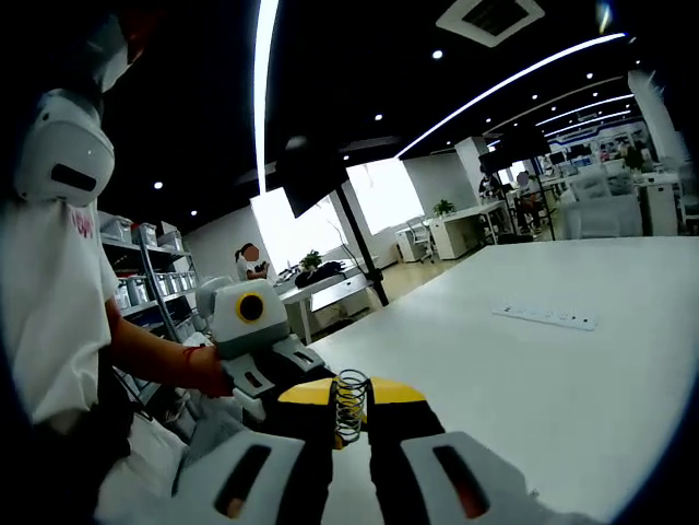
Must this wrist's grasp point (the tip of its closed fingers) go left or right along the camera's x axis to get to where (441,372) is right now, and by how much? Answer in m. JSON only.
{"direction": "right", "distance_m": 0.176}

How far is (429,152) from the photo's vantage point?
562.1 cm

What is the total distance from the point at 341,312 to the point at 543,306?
303.0cm

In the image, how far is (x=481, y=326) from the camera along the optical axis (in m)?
0.498

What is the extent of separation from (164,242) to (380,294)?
289.2cm

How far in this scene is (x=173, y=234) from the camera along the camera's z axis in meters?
2.350

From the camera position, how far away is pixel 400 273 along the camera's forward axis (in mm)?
4482

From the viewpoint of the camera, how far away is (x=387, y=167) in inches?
210.41

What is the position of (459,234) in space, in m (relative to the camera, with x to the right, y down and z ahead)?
(1.907, -0.665, 3.810)

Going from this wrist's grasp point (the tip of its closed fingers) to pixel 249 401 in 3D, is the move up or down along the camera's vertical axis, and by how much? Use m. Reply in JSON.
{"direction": "down", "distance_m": 0.034}

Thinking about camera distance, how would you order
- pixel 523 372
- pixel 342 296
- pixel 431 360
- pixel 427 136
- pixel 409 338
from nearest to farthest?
pixel 523 372, pixel 431 360, pixel 409 338, pixel 342 296, pixel 427 136

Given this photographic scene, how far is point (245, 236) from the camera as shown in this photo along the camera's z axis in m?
4.390

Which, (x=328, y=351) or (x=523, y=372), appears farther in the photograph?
(x=328, y=351)

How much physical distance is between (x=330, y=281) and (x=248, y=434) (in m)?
2.281

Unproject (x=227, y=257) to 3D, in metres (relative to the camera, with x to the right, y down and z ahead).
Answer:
(-2.611, -0.290, 4.279)

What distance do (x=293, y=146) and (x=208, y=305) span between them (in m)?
1.163

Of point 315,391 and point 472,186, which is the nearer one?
point 315,391

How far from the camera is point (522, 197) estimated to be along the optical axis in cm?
337.1

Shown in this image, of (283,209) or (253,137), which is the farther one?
(283,209)

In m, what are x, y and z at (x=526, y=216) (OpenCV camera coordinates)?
(3.427, -1.096, 3.506)

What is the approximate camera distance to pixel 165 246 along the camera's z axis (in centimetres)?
216.2

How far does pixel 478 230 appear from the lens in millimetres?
3965

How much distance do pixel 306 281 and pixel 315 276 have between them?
0.111 meters

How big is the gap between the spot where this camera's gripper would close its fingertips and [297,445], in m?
0.078

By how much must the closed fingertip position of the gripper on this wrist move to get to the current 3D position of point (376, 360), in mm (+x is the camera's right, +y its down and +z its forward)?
(55, 167, 436)

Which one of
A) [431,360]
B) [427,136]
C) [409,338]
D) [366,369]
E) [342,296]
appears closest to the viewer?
[431,360]

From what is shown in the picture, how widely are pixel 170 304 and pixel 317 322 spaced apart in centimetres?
197.1
